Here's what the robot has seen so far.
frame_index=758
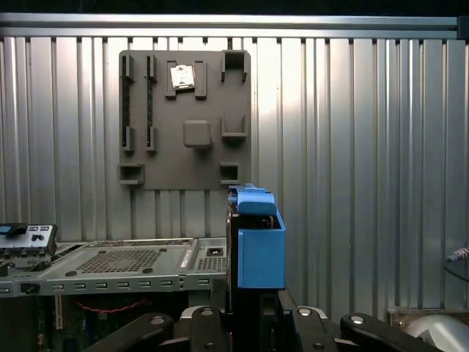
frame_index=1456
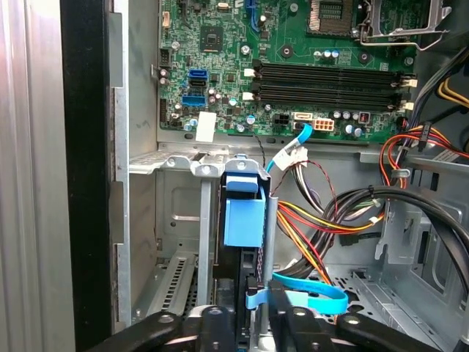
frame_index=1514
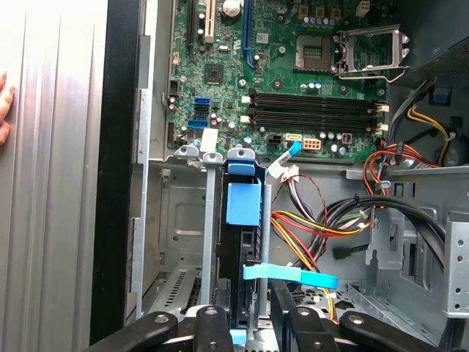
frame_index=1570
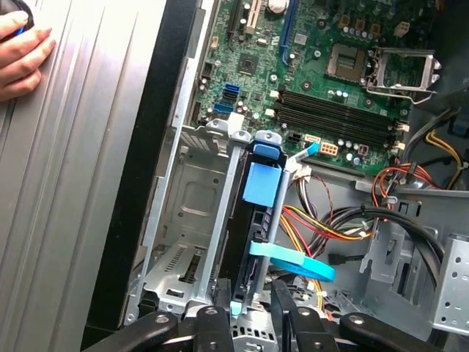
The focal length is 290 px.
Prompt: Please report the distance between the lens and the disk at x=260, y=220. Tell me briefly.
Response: The depth is 0.196m.

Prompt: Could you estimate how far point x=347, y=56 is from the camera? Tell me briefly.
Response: The camera is 0.334m from point x=347, y=56.

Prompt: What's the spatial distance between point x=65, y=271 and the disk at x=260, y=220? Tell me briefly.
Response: It comes to 0.280m.

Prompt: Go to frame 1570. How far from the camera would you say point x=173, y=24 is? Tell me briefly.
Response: About 0.173m.

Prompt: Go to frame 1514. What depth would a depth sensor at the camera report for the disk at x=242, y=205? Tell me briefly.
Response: Around 0.182m.

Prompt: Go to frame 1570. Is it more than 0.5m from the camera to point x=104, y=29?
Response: No

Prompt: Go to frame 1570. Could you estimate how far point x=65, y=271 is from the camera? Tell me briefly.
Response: 0.346m.

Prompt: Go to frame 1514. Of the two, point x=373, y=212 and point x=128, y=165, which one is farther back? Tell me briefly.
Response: Looks like point x=373, y=212.

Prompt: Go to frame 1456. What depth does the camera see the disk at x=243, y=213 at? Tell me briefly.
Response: I'd estimate 0.155m.

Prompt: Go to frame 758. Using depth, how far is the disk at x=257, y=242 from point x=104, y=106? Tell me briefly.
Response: About 0.430m.

